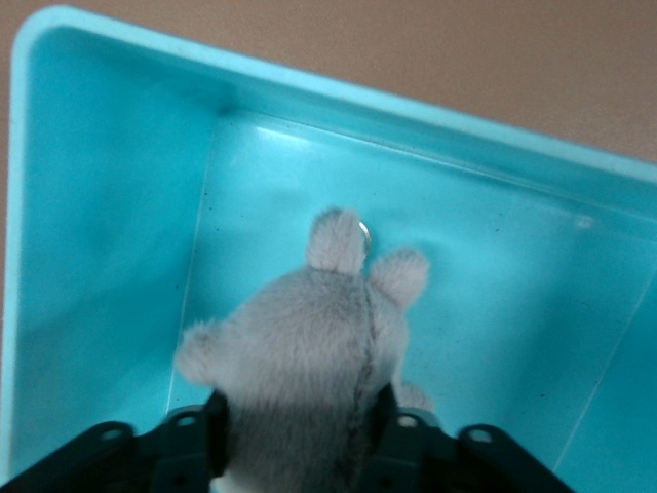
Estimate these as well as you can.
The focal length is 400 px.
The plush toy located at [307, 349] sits 5.0 inches from the camera.
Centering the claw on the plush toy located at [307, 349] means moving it 0.1 inches right and 1.4 inches up.
